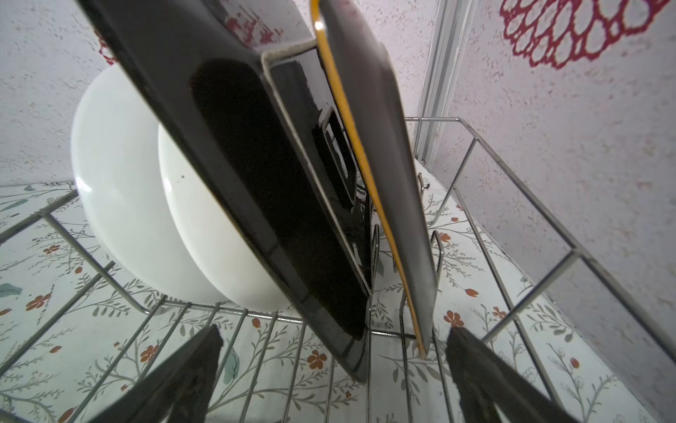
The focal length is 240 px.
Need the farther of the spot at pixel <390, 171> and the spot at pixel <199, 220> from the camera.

The spot at pixel <199, 220>

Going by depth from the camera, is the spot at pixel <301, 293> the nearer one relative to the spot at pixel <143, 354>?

Yes

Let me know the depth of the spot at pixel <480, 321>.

21.6 cm

